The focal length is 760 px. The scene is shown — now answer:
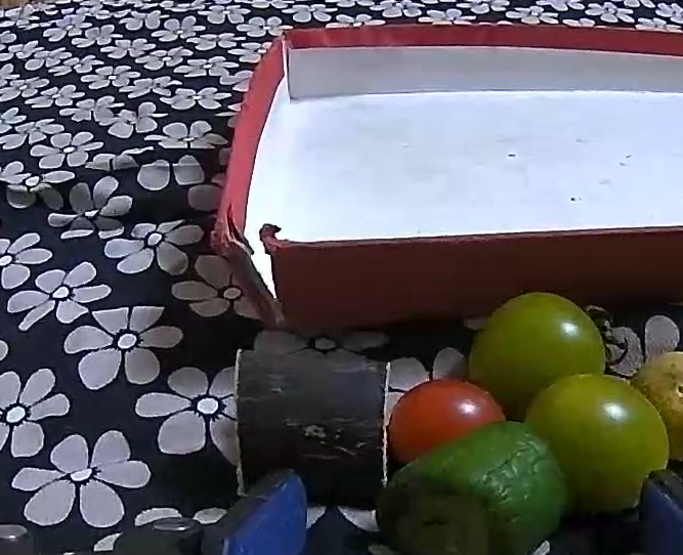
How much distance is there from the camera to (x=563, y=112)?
0.351 meters

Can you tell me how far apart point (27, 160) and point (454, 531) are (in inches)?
11.34

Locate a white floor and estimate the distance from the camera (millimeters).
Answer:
(593, 157), 312 millimeters

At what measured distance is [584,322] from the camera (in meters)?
0.188

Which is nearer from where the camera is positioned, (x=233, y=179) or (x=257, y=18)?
(x=233, y=179)

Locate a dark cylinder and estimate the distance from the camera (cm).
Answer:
(309,424), 16.4 cm

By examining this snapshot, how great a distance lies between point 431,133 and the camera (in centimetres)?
33.3

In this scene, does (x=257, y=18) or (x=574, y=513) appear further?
(x=257, y=18)

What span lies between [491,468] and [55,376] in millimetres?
138

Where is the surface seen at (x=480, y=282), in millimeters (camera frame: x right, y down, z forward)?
(38, 1, 206)

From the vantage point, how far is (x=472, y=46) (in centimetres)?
36.3

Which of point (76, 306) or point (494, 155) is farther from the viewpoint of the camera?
point (494, 155)

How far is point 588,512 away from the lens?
0.519 feet

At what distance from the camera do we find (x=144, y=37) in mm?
506

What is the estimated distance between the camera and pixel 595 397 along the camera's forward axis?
159mm

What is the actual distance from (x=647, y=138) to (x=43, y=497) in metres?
0.286

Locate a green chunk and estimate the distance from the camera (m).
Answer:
[470,510], 0.140 m

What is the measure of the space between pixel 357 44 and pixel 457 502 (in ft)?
0.875

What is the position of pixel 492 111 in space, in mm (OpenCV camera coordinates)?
(70, -79, 352)

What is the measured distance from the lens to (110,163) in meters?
0.316
